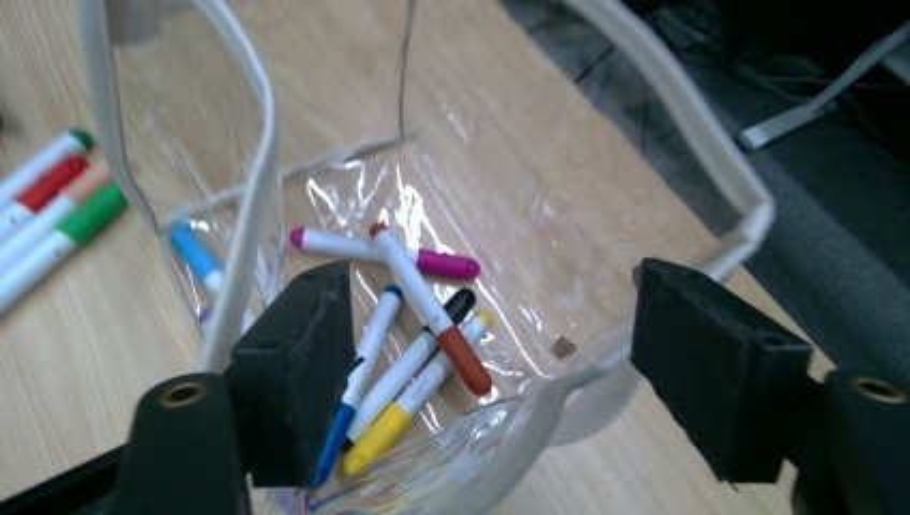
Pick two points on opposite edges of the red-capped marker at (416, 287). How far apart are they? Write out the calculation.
True size ≈ 14.3 cm
Edges: (374, 224), (487, 394)
Size in the image = √((487 - 374)² + (394 - 224)²) = 204 px
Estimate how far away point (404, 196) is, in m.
0.370
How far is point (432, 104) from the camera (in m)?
0.420
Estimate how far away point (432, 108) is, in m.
0.418
